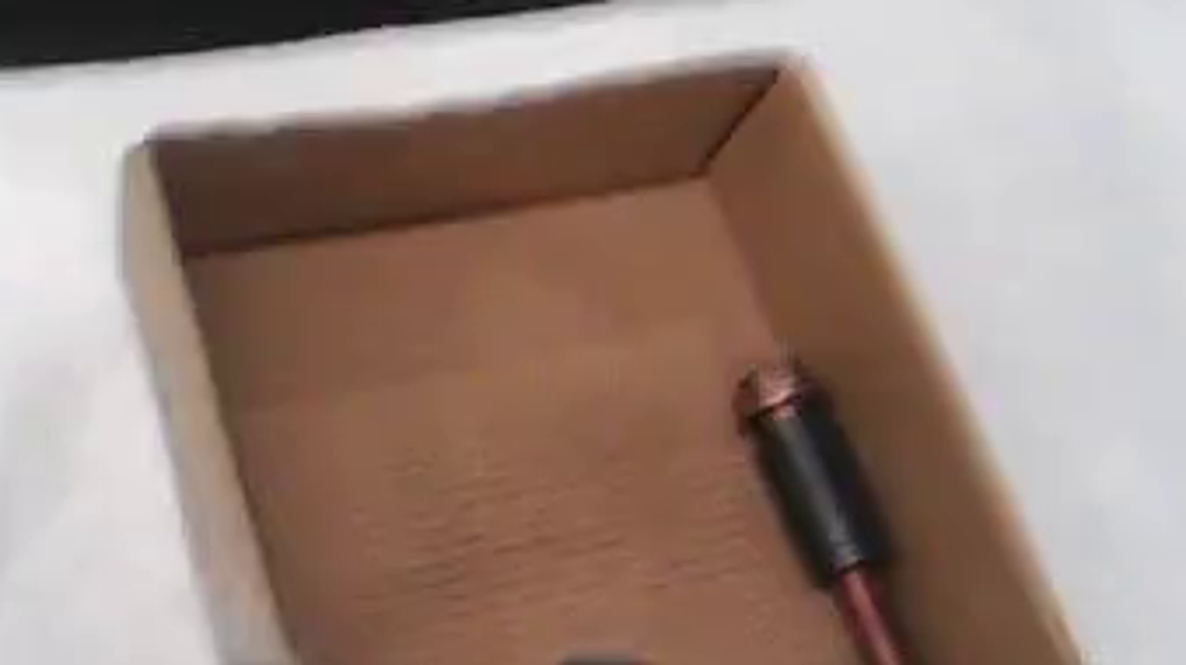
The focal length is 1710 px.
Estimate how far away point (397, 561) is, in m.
0.327
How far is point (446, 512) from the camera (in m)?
0.332
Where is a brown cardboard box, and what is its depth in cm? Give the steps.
Position in the image: (453, 337)
Edge pixels: (192, 546), (933, 338)
Apparent span = sqrt((933 - 192)^2 + (546 - 338)^2) = 770 px
True span: about 14.6 cm
Depth = focal length * true span / apparent span = 1710 * 14.6 / 770 = 32.4 cm
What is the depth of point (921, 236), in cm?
37.3
